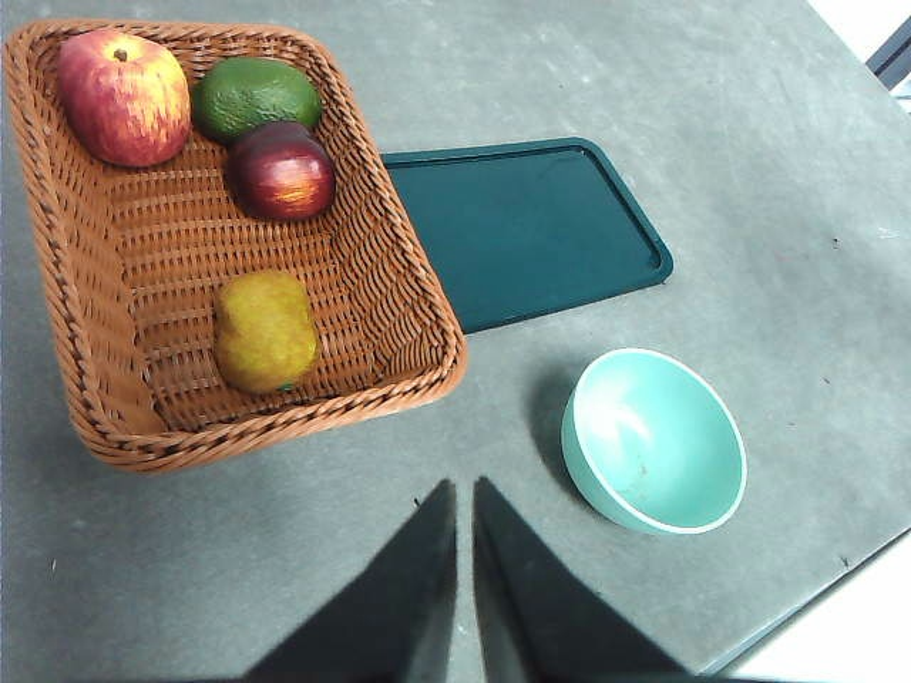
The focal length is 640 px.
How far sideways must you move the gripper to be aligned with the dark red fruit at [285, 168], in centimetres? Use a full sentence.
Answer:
The left/right gap between the gripper fingers and the dark red fruit at [285, 168] measures 11.0 cm to the left.
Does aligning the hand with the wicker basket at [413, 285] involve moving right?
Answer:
No
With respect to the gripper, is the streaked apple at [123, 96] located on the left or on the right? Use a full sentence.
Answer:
From the hand's current position, the streaked apple at [123, 96] is to the left.
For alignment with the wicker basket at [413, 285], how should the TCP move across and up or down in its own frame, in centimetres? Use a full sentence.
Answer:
It's 3.3 cm to the left and 3.2 cm down in the gripper's frame.
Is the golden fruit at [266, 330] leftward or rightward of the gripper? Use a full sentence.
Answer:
With the gripper as reference, the golden fruit at [266, 330] sits to the left.
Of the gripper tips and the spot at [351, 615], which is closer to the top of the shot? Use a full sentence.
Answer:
The gripper tips are closer to the top edge than the spot at [351, 615].
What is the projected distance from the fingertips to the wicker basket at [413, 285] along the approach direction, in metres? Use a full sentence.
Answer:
Depth-wise, along the approach, the wicker basket at [413, 285] lies in front of the fingers by 0.268 m.
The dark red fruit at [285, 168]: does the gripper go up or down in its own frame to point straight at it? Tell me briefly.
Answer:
Move the gripper up.
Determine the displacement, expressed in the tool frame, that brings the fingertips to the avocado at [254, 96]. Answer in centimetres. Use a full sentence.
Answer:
Shift 13.6 cm to the left, 7.3 cm up and 33.6 cm forward.
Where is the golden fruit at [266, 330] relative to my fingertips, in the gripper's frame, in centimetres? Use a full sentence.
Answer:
You'd move 10.4 cm to the left, 4.1 cm down and 21.1 cm forward.
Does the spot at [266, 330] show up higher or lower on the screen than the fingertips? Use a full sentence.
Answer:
The spot at [266, 330] is higher in the frame.
